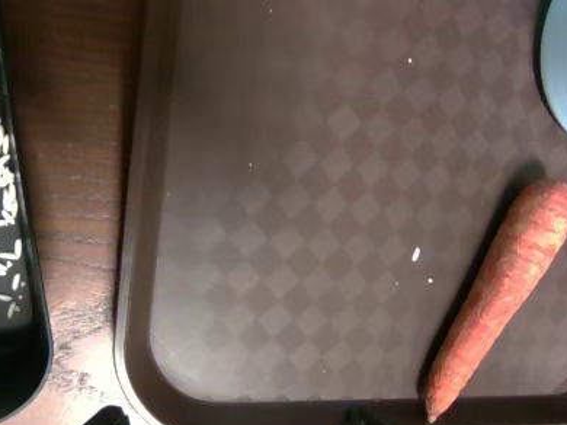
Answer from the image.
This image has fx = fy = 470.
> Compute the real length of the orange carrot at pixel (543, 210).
Probably 12.7 cm.
